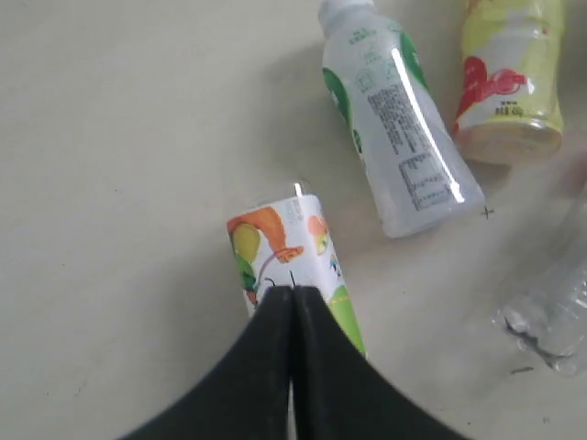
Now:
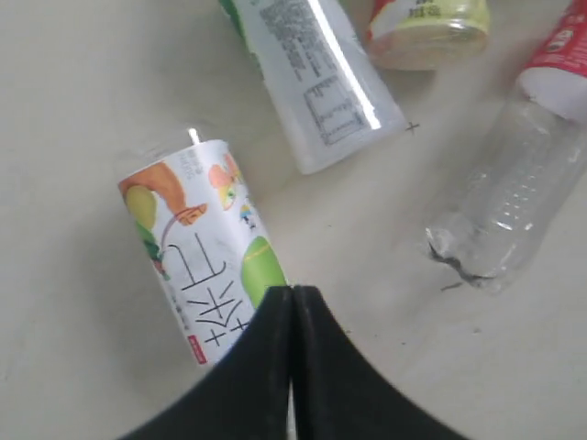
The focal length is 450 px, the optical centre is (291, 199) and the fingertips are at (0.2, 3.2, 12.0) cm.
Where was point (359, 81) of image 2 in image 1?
[447, 161]
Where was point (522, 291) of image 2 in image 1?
out of view
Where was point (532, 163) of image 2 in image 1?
out of view
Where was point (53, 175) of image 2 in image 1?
[162, 213]
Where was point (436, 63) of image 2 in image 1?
[512, 159]
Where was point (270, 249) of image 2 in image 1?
[349, 301]
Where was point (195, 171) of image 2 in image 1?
[297, 218]
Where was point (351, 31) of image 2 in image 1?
[441, 122]
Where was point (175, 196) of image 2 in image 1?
[277, 236]
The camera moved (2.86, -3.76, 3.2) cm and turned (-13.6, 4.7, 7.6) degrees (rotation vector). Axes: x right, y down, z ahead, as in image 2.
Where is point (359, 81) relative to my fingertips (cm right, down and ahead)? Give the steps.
In image 1: (447, 161)
Lens distortion: small
With the camera's turn undone = (447, 161) rotated by (13.6, -4.7, -7.6) degrees = (400, 33)
Disparity in y = 33 - 81 = -48 px
Pixels from centre = 33 - 199 = -166 px
Depth = (focal length · move down - pixels from centre · move ahead) / disparity = (450 · (-3.76) - (-166) · 3.2) / (-48) = (-1692 - (-531.2)) / (-48) = -1160.8 / (-48) = 24.2 cm
Right of the camera = (x - centre x) · depth / focal length = (359 - 291) · 24.2 / 450 = 3.7 cm
Down from the camera = (y - centre y) · depth / focal length = (81 - 199) · 24.2 / 450 = -6.3 cm
From the fingertips = (right, down, depth) - fingertips = (3.7, -6.3, 24.2) - (0.2, 3.2, 12.0) = (3.5, -9.5, 12.2) cm
Between the fingers? no
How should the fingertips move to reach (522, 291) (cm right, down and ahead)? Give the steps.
In image 1: out of view, so can't triangulate
Depth by eye ≈ 28.3 cm
Right of the camera ≈ 14.3 cm
Down from the camera ≈ 5.7 cm
From the fingertips = (right, down, depth) - fingertips = (14.3, 5.7, 28.3) - (0.2, 3.2, 12.0) = (14.1, 2.5, 16.3) cm
Between the fingers? no
